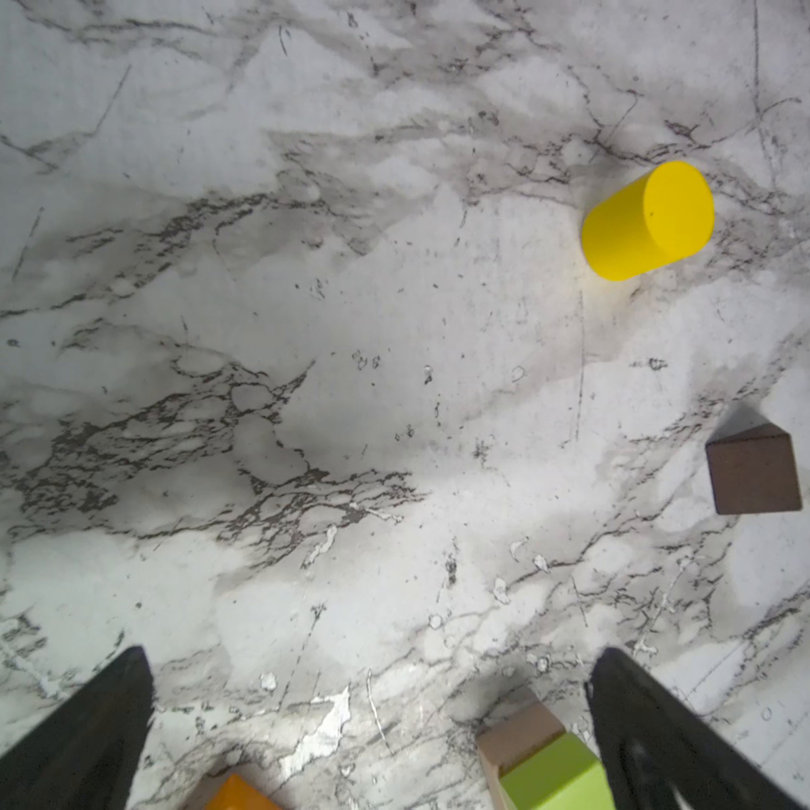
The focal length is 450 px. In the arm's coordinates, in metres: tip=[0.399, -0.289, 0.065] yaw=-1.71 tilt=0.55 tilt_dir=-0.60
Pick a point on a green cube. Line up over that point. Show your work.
Green cube: at (560, 780)
Spot straight below the gripper: (320, 582)
Gap right in the picture ≈ 0.069 m
Gap up in the picture ≈ -0.055 m
Picture right, in the arm's axes = (cos(yaw), sin(yaw)) = (cos(-1.71), sin(-1.71)) = (-0.139, -0.990)
Picture up, in the arm's axes = (-sin(yaw), cos(yaw)) = (0.990, -0.139)
Move = gap right × picture right + gap up × picture up = 0.069 × (-0.139, -0.990) + (-0.055) × (0.990, -0.139) = (-0.064, -0.061) m
Target = tip + move = (0.399, -0.289) + (-0.064, -0.061) = (0.335, -0.350) m
Distance to move = √((-0.064)² + (-0.061)²) = 0.088 m
Already lined up (within 0.02 m)? 0.088 ≥ 0.02, so no
